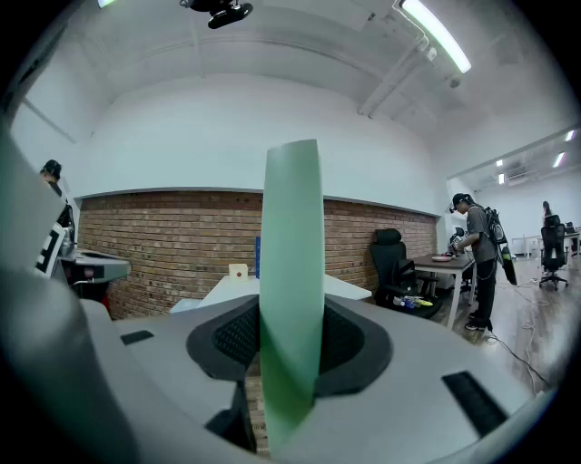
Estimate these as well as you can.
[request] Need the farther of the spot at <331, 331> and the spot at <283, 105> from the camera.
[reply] The spot at <283, 105>
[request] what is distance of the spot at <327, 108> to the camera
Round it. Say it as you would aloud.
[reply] One hundred thirty-one centimetres
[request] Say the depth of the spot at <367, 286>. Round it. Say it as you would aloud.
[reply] One hundred thirty-one centimetres
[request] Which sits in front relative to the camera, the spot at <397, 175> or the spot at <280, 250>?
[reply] The spot at <280, 250>
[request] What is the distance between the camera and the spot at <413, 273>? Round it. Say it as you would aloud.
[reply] One hundred four centimetres
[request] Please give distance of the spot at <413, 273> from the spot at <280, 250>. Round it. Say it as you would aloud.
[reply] One hundred fifty-seven centimetres
